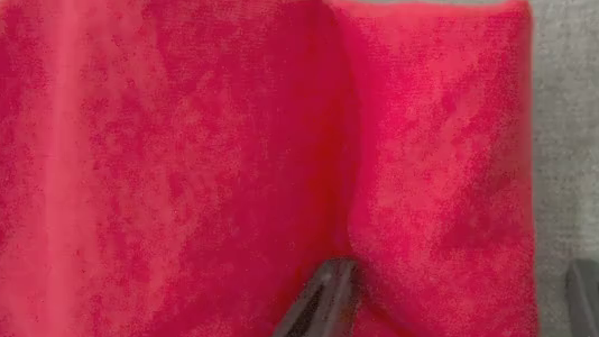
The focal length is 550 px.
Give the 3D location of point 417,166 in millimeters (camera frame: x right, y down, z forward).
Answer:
(19, 0, 92)

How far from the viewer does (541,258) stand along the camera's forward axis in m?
0.095

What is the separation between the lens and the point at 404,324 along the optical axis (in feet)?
0.323

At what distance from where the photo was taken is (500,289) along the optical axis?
3.46 inches

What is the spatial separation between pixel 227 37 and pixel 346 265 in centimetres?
4.3

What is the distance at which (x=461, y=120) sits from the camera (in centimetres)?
8.6

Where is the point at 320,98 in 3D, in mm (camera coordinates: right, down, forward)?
(4, -12, 101)

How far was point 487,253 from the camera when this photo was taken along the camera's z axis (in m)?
0.089

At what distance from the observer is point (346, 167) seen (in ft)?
0.339

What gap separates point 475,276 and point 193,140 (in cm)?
5.2

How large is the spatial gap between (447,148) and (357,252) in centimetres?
2.8

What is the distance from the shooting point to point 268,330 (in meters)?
0.104

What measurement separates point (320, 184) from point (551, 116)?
46mm

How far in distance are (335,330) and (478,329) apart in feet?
0.078

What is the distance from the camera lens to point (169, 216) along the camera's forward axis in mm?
101

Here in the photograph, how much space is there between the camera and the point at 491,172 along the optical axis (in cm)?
8.6

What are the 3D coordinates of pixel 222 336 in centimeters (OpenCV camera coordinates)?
(-1.3, 3.0, 10.3)
